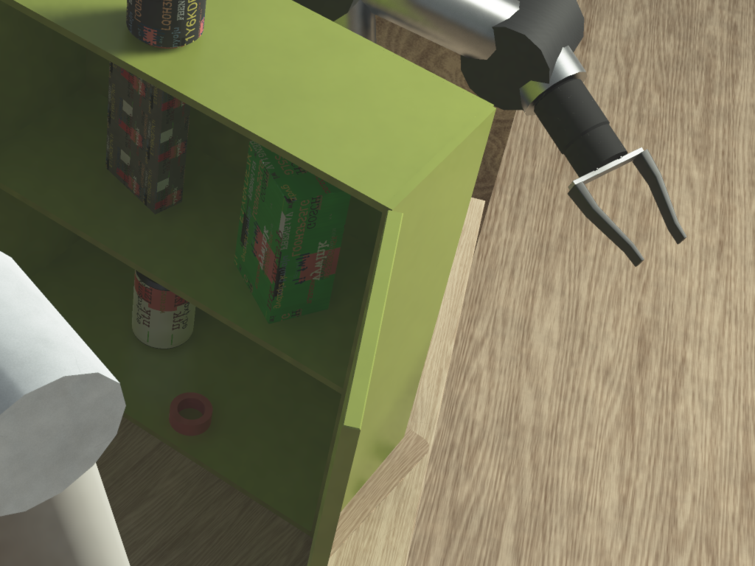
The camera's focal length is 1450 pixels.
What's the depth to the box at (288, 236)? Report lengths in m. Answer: In this image, the depth of the box at (288, 236) is roughly 1.37 m.
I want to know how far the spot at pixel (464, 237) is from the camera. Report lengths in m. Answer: The spot at pixel (464, 237) sits 1.97 m from the camera.
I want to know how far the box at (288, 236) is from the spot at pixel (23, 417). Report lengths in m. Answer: The box at (288, 236) and the spot at pixel (23, 417) sit about 0.64 m from each other.
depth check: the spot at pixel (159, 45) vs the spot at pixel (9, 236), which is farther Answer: From the camera's viewpoint, the farther of the spot at pixel (159, 45) and the spot at pixel (9, 236) is the spot at pixel (9, 236).
